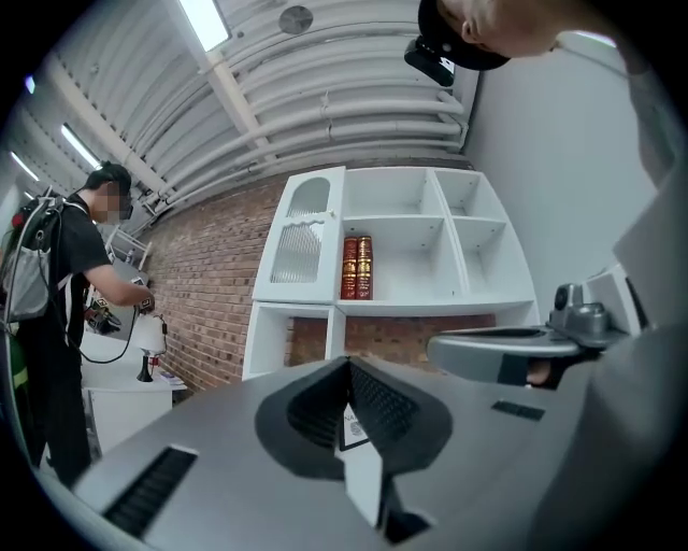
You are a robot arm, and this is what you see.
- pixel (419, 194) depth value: 0.769 m
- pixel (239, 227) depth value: 1.166 m
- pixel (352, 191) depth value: 0.798 m
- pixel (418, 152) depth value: 1.090 m
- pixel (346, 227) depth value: 0.626 m
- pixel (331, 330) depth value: 0.444 m
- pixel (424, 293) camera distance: 0.668 m
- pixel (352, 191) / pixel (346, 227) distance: 0.311 m
